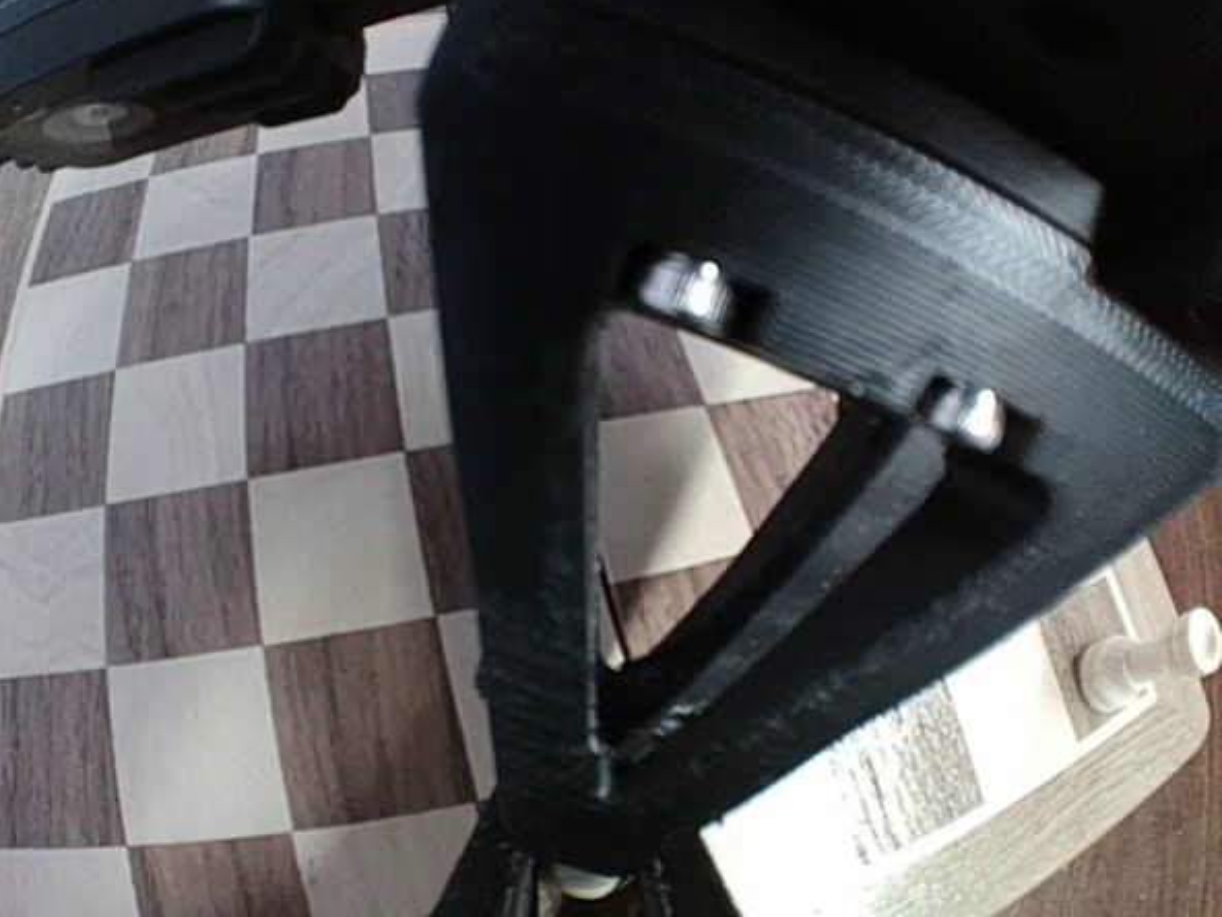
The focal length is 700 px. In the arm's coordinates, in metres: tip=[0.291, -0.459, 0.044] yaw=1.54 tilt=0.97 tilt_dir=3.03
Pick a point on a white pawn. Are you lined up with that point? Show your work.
White pawn: pixel (1119, 668)
Going straight down, the gripper lands at: (587, 802)
Offset right in the image ≈ 0.113 m
Offset up in the image ≈ 0.015 m
Image right, in the arm's axes = (cos(yaw), sin(yaw)) = (cos(1.54), sin(1.54)) = (0.031, 1.000)
Image up, in the arm's axes = (-sin(yaw), cos(yaw)) = (-1.000, 0.031)
Move = offset right × image right + offset up × image up = 0.113 × (0.031, 1.000) + 0.015 × (-1.000, 0.031) = (-0.011, 0.113) m
New position = tip + move = (0.291, -0.459) + (-0.011, 0.113) = (0.280, -0.346) m
Distance to move = √((-0.011)² + 0.113²) = 0.114 m
Lined up (within 0.02 m)? 0.114 ≥ 0.02, so no
